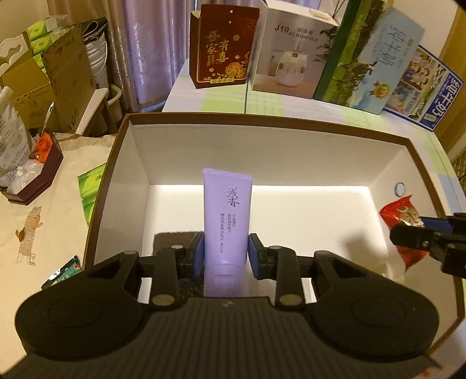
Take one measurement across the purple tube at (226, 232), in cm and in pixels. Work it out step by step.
Physical span: about 2.8 cm
Edge pixels: (204, 232), (248, 232)
Span in the image = 248 - 204 = 44 px
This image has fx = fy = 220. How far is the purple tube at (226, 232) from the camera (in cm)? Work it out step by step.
Depth = focal length * physical span / span in the image = 220 * 2.8 / 44 = 14.0 cm
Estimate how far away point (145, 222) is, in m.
0.239
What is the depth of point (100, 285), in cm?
6.0
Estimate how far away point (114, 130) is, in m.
1.168
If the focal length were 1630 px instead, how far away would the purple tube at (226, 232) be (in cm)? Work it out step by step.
Depth = focal length * physical span / span in the image = 1630 * 2.8 / 44 = 103.7 cm
